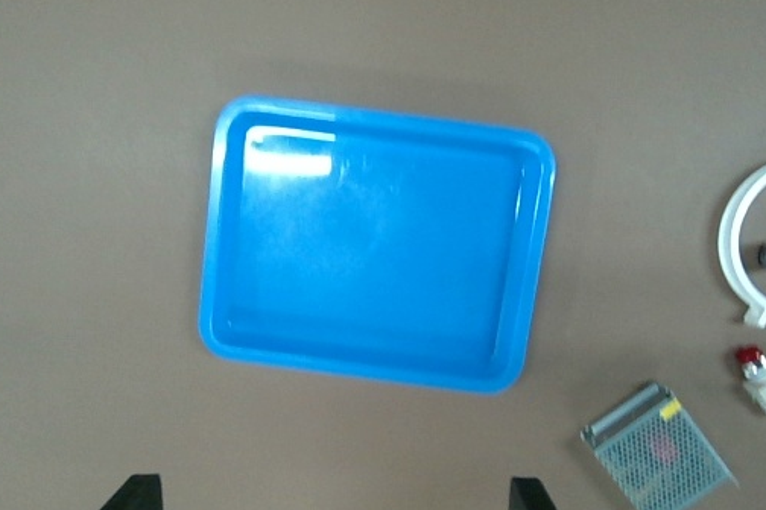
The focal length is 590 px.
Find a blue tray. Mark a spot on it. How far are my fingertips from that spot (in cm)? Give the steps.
Where the fingertips would meet: pixel (335, 509), depth ≈ 16.4 cm
Blue tray: pixel (376, 239), depth ≈ 61.1 cm
Ahead = object depth - fingertip depth = 61.1 - 16.4 = 44.7 cm
Right of the fingertips ≈ 1.4 cm
Down from the fingertips ≈ -11.2 cm
Distance = √(ahead² + right² + down²) = √(44.7² + 1.4² + (-11.2)²) = 46.1 cm
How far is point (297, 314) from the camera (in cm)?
62.4
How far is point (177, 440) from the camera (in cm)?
64.6
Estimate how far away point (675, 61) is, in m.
0.582
